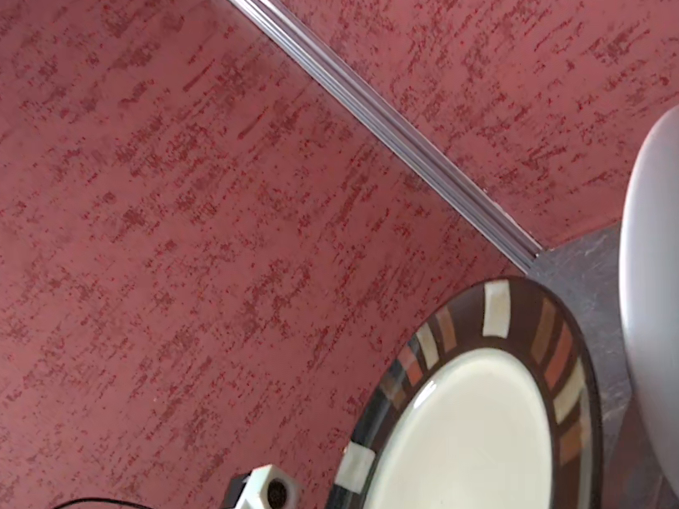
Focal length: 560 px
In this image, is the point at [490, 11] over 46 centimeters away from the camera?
yes

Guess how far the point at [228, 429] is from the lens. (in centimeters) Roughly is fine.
That's 73 centimeters.

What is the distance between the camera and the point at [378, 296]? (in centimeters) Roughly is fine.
Roughly 82 centimeters from the viewpoint.

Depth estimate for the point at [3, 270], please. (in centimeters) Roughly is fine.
It's about 71 centimeters away.

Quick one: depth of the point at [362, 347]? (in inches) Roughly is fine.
The camera is 31 inches from the point at [362, 347].

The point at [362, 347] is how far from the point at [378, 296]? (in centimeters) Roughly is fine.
Estimated: 7 centimeters.

